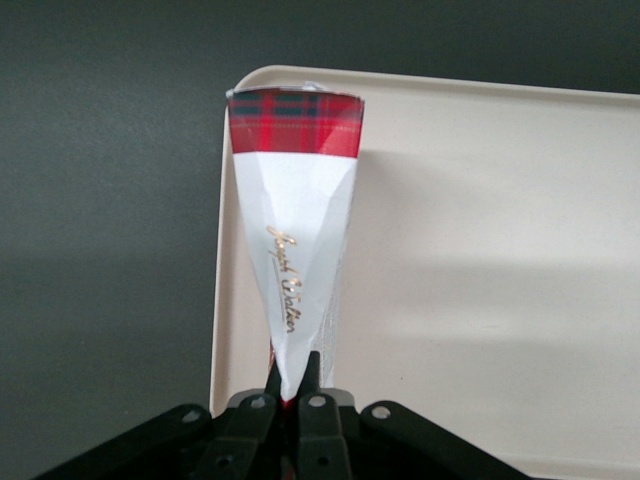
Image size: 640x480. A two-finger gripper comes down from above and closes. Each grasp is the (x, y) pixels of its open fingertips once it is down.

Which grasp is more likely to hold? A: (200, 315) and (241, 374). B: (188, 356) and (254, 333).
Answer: B

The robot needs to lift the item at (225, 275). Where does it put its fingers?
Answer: [[200, 332], [243, 328]]

